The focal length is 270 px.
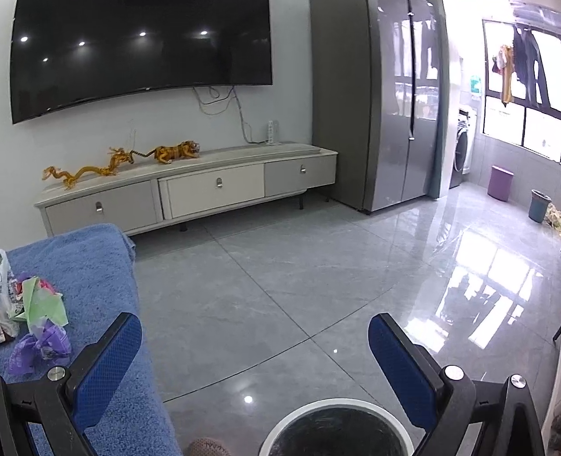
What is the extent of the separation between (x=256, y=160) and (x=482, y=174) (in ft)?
10.186

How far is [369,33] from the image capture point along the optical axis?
1.277m

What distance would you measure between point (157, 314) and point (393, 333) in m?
0.995

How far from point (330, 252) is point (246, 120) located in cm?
98.9

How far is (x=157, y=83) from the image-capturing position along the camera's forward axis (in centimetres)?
119.8

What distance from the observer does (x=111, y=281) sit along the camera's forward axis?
0.337m

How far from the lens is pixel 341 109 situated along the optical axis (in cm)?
168.8

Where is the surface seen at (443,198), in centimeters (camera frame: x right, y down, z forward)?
(159.4, -29.4, 227.8)

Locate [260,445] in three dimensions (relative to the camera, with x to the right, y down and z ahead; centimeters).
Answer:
(-3.6, 52.7, 50.0)

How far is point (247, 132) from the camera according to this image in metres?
1.692

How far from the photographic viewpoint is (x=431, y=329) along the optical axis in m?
0.857

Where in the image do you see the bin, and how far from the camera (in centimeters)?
(337, 448), 40.7 centimeters

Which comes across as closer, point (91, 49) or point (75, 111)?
point (91, 49)

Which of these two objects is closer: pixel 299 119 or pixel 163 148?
pixel 163 148

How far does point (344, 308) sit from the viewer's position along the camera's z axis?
0.982m

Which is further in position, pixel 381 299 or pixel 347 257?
pixel 347 257

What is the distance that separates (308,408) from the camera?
0.376 meters

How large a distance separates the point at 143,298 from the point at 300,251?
77.6cm
